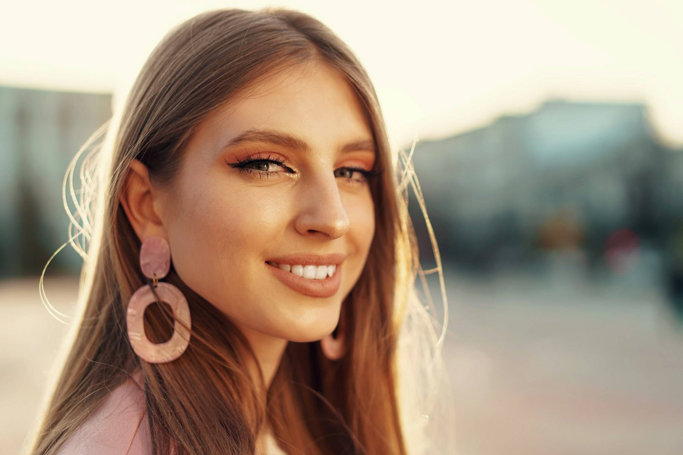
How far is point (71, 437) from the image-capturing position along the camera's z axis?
137cm

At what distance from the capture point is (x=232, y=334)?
1.76 metres

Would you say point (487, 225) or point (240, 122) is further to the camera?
point (487, 225)

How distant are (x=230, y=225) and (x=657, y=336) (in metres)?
11.6

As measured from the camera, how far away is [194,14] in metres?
1.86

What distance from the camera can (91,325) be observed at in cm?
177

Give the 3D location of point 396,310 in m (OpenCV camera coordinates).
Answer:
(0.25, 0.37, 2.30)

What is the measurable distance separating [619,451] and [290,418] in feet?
16.2

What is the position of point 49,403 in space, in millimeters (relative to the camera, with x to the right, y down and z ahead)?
(-986, 593, 1725)

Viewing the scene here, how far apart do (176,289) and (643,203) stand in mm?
20535

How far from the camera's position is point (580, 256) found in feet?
64.6

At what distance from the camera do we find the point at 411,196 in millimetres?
12453

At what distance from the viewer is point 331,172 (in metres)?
1.60

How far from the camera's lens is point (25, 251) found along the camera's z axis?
2269cm

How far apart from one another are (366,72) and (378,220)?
608mm

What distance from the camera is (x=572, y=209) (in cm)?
2017

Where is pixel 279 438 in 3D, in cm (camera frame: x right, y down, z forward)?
(-25, 85, 207)

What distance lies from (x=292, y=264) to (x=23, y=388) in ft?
26.4

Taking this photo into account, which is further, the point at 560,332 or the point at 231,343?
the point at 560,332

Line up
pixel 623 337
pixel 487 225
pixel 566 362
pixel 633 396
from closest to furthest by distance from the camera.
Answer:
pixel 633 396, pixel 566 362, pixel 623 337, pixel 487 225

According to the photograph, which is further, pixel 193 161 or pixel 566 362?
pixel 566 362

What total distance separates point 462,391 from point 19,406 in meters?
6.08

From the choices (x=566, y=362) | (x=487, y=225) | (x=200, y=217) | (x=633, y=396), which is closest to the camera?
(x=200, y=217)
